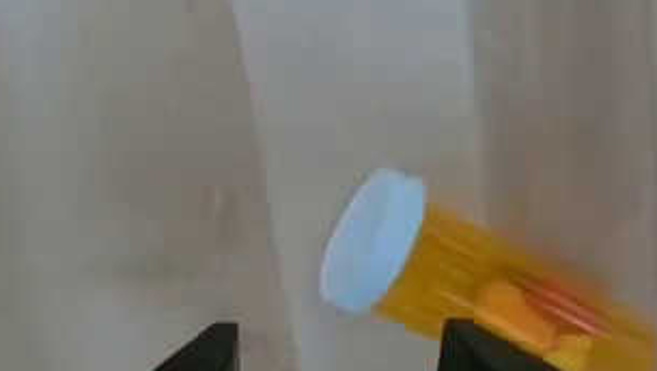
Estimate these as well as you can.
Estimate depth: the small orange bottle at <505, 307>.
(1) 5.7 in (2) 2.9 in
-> 1
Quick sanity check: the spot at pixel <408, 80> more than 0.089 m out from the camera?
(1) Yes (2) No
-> 1
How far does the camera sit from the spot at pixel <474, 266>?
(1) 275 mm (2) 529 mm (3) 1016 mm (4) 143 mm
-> 4
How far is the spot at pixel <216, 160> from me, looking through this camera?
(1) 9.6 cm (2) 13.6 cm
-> 2
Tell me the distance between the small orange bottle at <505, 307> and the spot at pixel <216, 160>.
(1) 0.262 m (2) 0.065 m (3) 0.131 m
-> 2
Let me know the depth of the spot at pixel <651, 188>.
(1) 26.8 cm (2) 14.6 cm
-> 2
